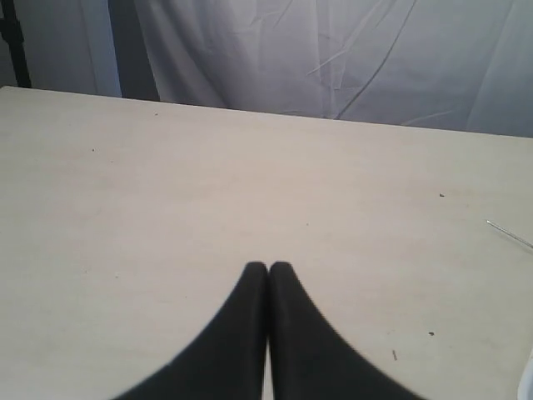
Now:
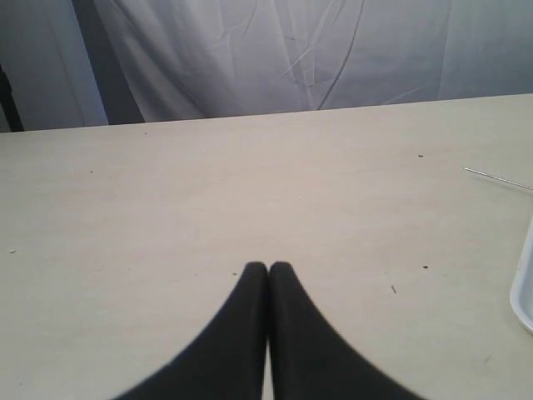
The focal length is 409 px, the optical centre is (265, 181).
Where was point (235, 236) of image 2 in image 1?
[232, 257]
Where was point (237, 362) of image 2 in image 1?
on the gripper
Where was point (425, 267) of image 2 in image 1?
[431, 334]
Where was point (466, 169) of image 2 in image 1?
[489, 221]
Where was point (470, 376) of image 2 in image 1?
out of view
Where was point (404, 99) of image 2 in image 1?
[431, 120]
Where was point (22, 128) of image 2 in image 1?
[30, 85]
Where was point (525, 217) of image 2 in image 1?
out of view
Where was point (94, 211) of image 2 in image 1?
[88, 198]
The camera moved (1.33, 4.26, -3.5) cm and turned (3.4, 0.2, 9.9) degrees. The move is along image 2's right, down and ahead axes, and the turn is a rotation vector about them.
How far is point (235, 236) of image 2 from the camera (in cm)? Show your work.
Match in image 1: (232, 257)
Lens distortion: small
Without the rotation = (232, 257) rotated by (-3.4, -0.2, -9.9) degrees = (246, 287)
Parallax in y = 287 - 236 = 51 px
Pixels from centre = 287 - 181 = 106 px
Depth = (focal length * move down - pixels from centre * move ahead) / parallax = (409 * 4.26 - 106 * (-3.5)) / 51 = (1742.34 - (-371)) / 51 = 2113.34 / 51 = 41.4 cm
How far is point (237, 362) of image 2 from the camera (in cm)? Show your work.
Match in image 1: it moves with the camera, so can't triangulate
Estimated depth: about 6.9 cm
